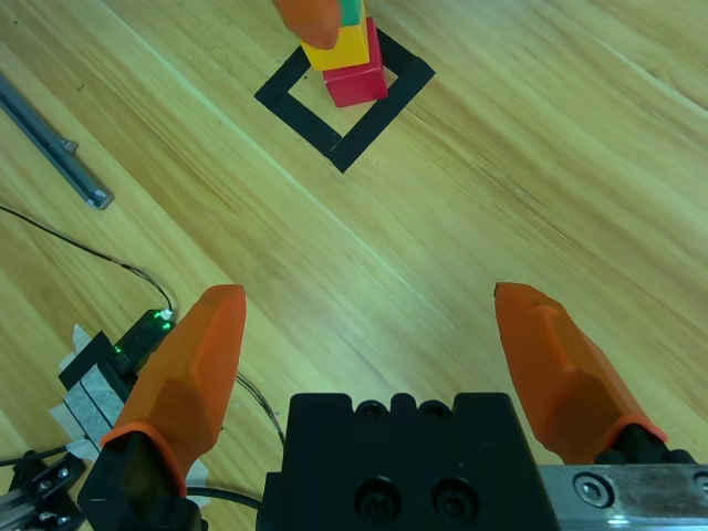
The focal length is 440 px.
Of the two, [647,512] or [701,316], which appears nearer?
[647,512]

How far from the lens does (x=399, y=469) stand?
0.227 feet

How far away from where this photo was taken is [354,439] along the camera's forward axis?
74mm

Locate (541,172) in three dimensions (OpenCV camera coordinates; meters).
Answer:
(0.131, -0.072, 0.302)

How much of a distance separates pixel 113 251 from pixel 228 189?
11.3 cm

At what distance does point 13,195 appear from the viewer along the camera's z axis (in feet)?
1.264

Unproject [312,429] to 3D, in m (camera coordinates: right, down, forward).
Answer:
(-0.007, 0.027, 0.076)

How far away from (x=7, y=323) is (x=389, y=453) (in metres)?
0.433

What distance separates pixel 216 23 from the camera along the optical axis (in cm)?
36.3

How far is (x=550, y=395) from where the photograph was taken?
0.108 metres

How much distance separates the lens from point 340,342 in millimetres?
319

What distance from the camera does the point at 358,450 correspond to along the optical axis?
7.2 centimetres

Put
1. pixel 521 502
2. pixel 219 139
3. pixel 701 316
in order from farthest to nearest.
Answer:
pixel 219 139, pixel 701 316, pixel 521 502

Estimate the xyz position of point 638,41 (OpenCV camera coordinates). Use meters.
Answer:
(0.198, -0.162, 0.297)

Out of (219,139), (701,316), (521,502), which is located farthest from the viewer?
(219,139)

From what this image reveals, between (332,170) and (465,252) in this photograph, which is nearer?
(465,252)

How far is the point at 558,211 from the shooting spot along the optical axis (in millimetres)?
298

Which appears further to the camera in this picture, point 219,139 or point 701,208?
point 219,139

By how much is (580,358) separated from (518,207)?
22.1 centimetres

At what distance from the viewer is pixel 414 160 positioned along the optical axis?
320 mm

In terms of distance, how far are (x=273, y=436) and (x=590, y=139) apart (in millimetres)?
310

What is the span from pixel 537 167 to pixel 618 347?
13.3cm

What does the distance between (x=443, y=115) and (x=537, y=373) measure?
0.249m
